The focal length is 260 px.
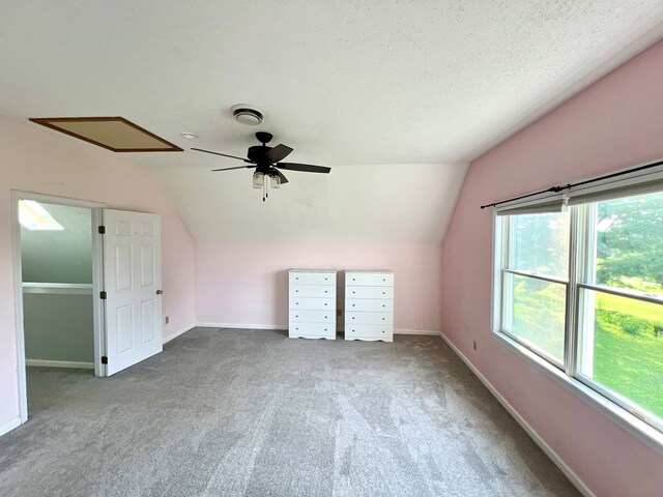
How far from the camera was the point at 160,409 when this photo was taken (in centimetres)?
235

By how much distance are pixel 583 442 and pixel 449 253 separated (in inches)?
106

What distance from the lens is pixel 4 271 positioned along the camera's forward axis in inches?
80.9

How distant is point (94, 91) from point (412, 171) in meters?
3.11

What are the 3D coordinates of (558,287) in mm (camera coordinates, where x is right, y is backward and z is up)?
(1705, -1942, -291)

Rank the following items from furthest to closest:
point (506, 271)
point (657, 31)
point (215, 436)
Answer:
1. point (506, 271)
2. point (215, 436)
3. point (657, 31)

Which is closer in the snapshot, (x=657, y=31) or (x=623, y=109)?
(x=657, y=31)

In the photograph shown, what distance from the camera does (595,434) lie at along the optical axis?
152cm

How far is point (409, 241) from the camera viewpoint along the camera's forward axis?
438cm

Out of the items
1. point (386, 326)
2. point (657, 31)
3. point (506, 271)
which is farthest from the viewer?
point (386, 326)

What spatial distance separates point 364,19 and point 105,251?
3.36 meters

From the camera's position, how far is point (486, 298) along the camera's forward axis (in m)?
2.83

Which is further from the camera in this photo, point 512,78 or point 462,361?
point 462,361

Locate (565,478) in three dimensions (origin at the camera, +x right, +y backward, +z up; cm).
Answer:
(151, -167, -149)

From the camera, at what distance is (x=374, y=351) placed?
3.68m

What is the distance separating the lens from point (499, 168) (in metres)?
2.60

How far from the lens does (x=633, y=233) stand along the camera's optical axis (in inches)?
55.9

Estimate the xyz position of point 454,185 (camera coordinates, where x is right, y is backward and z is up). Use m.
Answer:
(1.66, -3.50, 0.85)

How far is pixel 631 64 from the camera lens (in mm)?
1357

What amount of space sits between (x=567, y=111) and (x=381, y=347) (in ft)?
10.8

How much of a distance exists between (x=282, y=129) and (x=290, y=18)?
1183 millimetres

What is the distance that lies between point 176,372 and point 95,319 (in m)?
1.06
